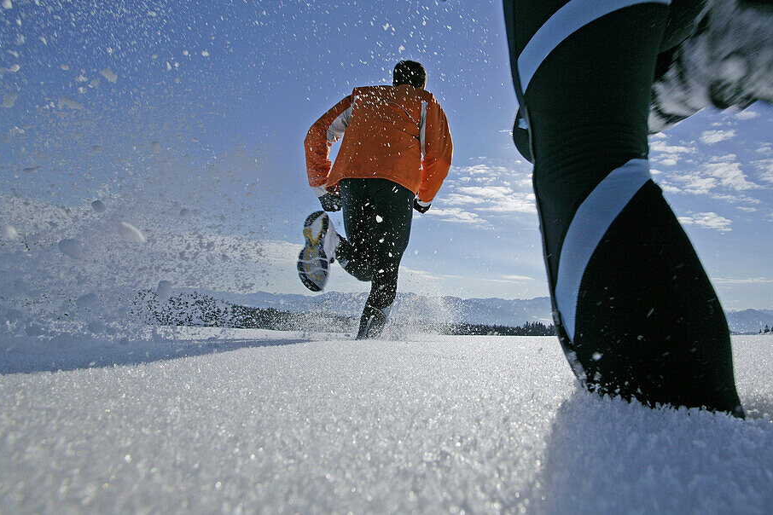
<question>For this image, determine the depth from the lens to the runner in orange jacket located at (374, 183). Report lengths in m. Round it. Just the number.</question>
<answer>2.5</answer>
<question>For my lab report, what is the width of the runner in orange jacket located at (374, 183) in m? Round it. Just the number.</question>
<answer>0.6</answer>
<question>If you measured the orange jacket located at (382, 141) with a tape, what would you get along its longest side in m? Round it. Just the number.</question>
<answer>0.7</answer>
